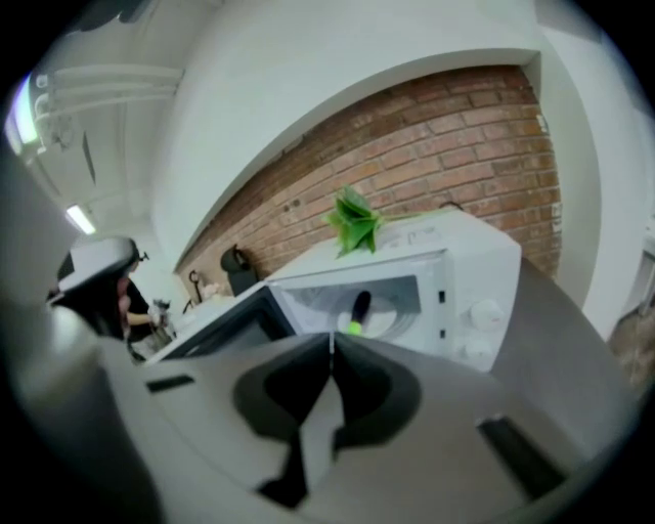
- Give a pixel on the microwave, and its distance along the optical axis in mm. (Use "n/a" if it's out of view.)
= <471, 267>, 125 mm
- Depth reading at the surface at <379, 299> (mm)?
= 435
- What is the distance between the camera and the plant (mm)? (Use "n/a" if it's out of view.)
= 270
